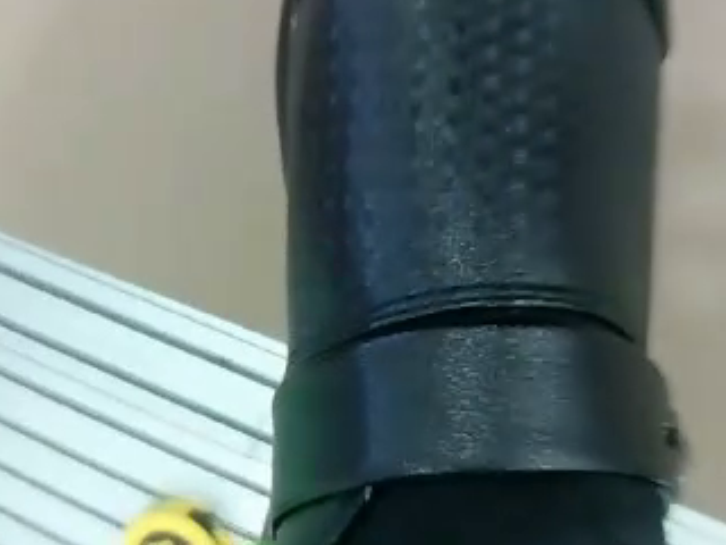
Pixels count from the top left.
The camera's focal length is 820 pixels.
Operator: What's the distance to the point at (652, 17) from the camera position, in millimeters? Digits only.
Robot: 150
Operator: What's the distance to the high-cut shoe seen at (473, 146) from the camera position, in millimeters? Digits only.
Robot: 125
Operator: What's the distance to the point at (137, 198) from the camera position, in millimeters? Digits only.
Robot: 259
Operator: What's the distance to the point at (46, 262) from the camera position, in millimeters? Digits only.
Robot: 424
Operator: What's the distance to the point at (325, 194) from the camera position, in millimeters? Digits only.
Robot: 133
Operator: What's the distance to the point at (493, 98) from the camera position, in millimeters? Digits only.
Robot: 126
